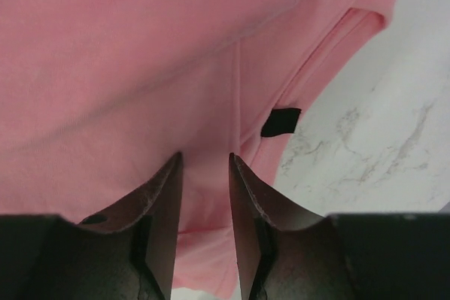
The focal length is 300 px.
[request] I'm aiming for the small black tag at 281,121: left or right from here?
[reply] right
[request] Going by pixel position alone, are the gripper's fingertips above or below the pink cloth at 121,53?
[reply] below
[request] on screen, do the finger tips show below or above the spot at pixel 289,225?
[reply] above
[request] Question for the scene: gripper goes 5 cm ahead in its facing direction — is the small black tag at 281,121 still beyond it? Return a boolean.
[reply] false
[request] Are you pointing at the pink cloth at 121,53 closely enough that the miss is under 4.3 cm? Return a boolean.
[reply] false
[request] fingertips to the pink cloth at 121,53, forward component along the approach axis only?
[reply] 1.6 cm
